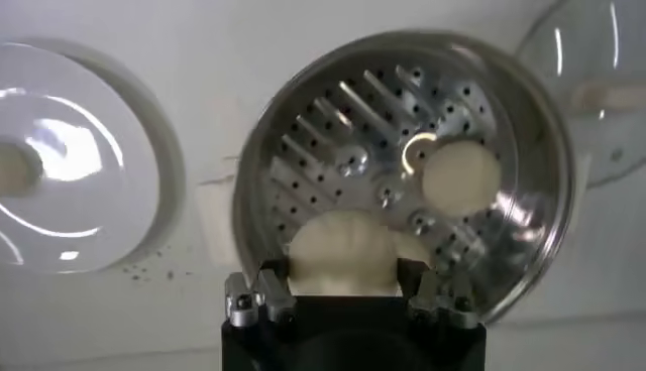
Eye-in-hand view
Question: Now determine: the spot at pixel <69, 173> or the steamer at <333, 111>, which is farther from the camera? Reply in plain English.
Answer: The spot at pixel <69, 173> is deeper.

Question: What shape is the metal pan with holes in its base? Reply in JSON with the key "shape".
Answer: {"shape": "round"}

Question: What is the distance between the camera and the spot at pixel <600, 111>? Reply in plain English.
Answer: I'd say 480mm.

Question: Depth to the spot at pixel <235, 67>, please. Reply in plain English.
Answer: It's about 441mm away.

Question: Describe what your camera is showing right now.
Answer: Your gripper is over a shiny perforated metal steamer pan holding pale, rounded buns, with a white plate to the left and part of a clear lid to the right on a white surface.

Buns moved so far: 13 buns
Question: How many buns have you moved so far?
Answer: 13 buns

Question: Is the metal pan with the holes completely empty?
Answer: No, it isn't empty.

